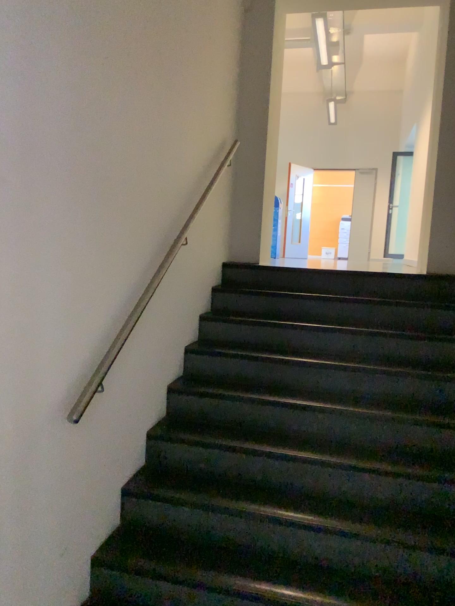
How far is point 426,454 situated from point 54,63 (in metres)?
2.22

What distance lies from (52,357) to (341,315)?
213 centimetres

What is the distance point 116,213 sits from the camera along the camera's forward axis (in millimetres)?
2002

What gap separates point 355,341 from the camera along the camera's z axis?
10.1 ft

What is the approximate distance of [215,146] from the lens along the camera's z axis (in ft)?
11.2

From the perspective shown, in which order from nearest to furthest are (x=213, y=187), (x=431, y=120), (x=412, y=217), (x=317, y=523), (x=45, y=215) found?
(x=45, y=215)
(x=317, y=523)
(x=213, y=187)
(x=431, y=120)
(x=412, y=217)

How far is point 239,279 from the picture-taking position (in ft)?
11.9

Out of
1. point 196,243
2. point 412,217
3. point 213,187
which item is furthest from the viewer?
point 412,217

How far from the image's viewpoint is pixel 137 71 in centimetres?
209

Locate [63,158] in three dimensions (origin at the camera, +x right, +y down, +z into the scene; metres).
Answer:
(-0.52, -0.44, 1.61)

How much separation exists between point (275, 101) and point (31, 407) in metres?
3.26

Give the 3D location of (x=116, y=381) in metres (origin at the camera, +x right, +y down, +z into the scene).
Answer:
(-0.47, 0.36, 2.12)

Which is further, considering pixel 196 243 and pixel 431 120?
pixel 431 120

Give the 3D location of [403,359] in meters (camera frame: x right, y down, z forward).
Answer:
(1.01, 0.37, 2.89)

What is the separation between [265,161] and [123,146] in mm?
2225

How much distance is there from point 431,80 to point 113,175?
10.2 ft

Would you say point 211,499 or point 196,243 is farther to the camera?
point 196,243

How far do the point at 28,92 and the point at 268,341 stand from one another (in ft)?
6.79

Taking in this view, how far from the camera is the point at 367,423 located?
2.53m

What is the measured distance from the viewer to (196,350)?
3.12 meters

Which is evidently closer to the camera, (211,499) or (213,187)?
(211,499)

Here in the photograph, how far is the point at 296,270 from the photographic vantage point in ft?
12.4

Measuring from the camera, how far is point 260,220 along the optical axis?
13.6ft
